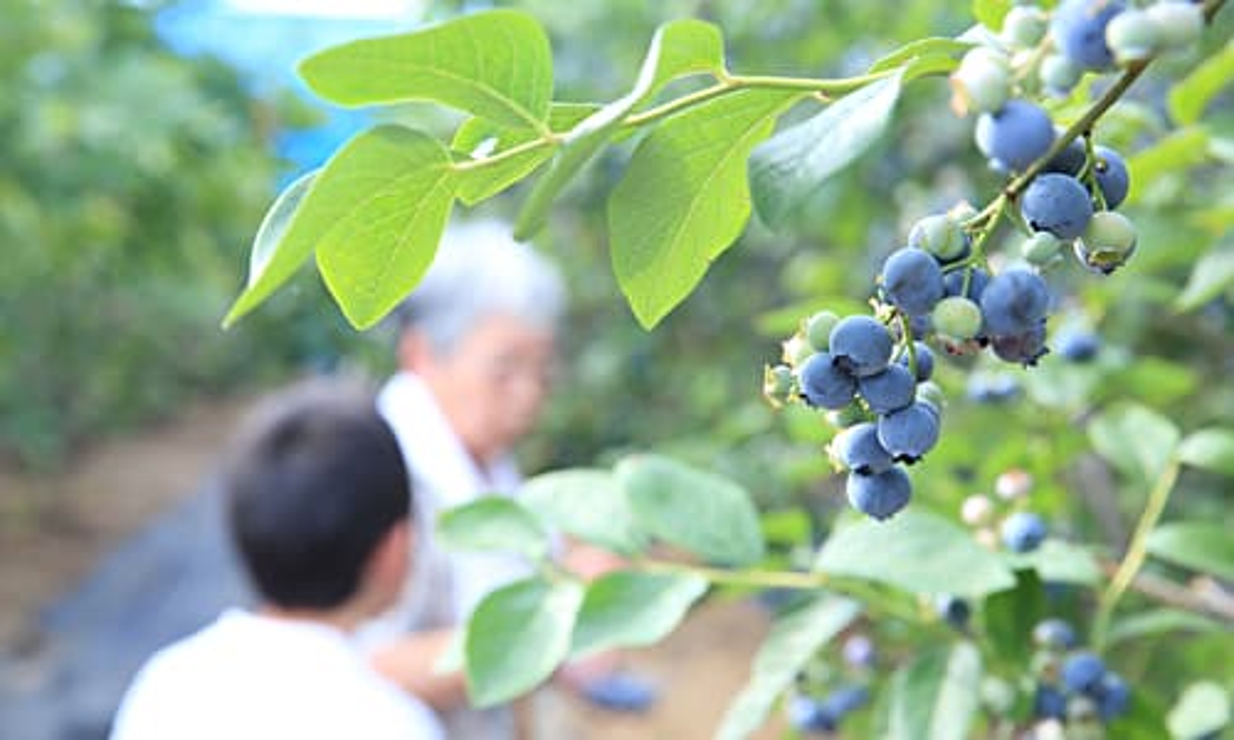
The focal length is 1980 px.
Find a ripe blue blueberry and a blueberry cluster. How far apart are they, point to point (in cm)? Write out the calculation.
Ripe blue blueberry: at (1057, 205), depth ≈ 38.6 cm
Blueberry cluster: at (1074, 679), depth ≈ 63.3 cm
Offset across the image ≈ 14.4 cm
Depth offset = 63.3 - 38.6 = 24.7 cm
Distance = √(offset across the image² + depth offset²) = √(14.4² + 24.7²) = 28.6 cm
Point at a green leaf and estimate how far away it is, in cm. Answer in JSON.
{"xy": [445, 67], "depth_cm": 41.1}
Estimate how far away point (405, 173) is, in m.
0.412
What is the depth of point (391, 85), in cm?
40.7
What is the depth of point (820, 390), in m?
0.409
